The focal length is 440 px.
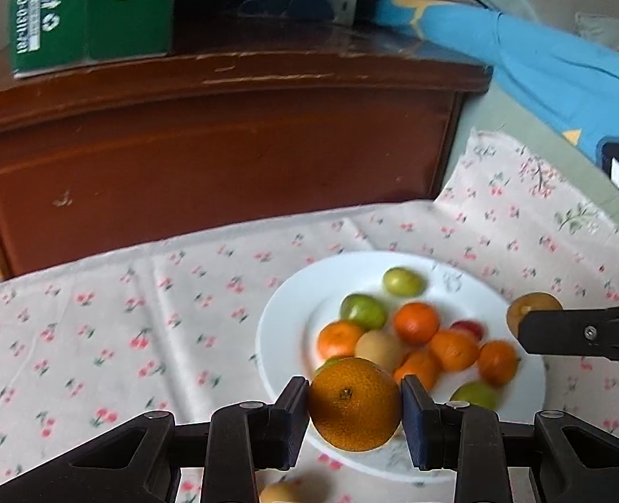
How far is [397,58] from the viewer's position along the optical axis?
0.339 metres

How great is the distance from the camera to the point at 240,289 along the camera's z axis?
0.338 metres

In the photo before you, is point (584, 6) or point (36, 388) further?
point (584, 6)

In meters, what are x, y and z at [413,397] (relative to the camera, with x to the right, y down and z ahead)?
(0.030, 0.042, 0.118)

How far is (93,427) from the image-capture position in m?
0.228

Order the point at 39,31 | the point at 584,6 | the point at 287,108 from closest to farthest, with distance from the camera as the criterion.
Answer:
1. the point at 39,31
2. the point at 287,108
3. the point at 584,6

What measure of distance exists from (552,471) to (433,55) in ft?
1.271

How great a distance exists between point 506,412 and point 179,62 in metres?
0.318

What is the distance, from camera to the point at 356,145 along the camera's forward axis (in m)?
0.397

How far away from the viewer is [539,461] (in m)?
0.079

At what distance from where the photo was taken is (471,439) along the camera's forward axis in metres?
0.081

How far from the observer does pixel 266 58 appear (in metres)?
0.292

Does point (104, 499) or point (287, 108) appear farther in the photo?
point (287, 108)

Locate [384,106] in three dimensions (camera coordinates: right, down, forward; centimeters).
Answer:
(6.6, -13.4, 38.2)

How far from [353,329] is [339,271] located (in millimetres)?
84

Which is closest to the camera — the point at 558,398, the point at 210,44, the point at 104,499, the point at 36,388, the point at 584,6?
the point at 104,499

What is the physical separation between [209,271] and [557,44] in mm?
372

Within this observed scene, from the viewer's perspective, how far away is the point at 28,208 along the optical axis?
28.3 cm

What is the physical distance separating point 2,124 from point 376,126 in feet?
1.032

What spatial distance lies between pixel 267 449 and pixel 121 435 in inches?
1.44

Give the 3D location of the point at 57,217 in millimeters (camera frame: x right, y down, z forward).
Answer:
(-198, -29, 300)

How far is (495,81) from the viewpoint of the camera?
400 millimetres

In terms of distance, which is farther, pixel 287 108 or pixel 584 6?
pixel 584 6
